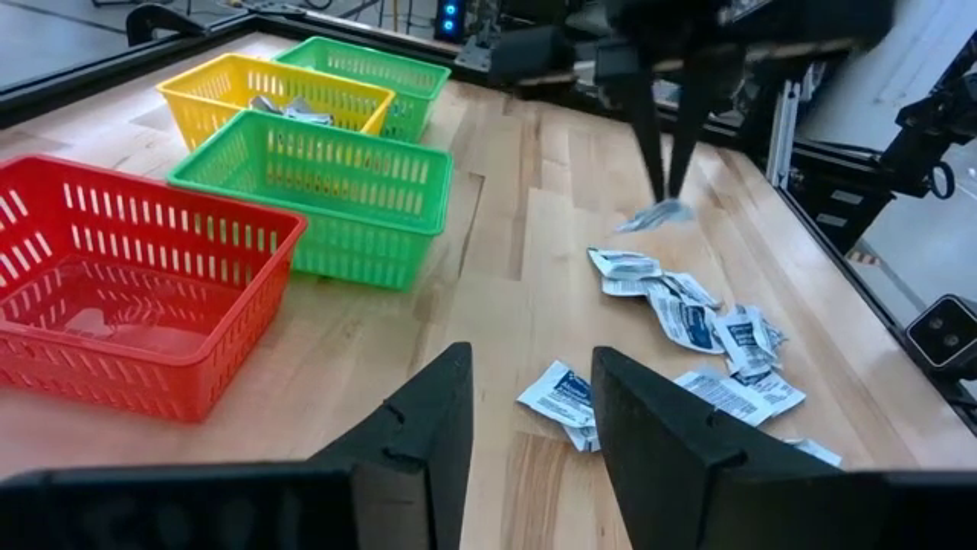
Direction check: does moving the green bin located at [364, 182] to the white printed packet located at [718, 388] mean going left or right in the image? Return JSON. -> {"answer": "right"}
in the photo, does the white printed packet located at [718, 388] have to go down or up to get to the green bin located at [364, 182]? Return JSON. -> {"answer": "up"}
